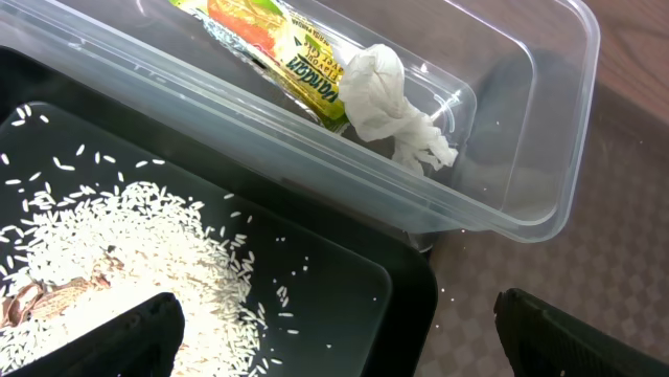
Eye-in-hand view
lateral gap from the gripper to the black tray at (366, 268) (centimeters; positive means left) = -2
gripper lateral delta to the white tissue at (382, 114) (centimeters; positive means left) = -3
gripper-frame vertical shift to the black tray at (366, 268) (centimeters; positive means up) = -7
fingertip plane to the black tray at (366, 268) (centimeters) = 10
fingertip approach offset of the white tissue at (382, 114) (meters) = 0.12
